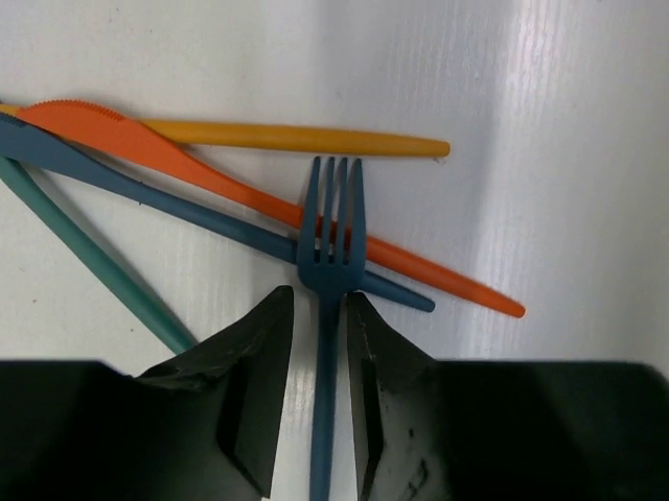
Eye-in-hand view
the spot at pixel (474, 73) depth from viewpoint (cm)	13.9
3D dist the orange knife seen at (209, 177) to the blue fork seen at (331, 276) (cm)	5.3
the spot at pixel (167, 264) camera range (cm)	15.3
true distance the spot at pixel (586, 243) to the spot at pixel (167, 264) (cm)	15.4
the spot at pixel (181, 32) to the spot at pixel (474, 73) straight line (cm)	10.1
